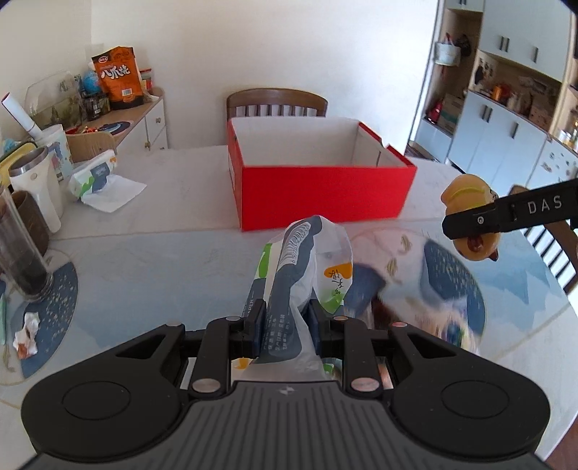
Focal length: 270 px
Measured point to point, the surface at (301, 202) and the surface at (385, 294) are 171 mm apart.
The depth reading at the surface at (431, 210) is 498 mm.
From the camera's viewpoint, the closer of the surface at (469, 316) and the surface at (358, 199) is the surface at (469, 316).
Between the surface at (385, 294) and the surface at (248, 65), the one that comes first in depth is the surface at (385, 294).
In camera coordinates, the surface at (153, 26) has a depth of 762 mm.
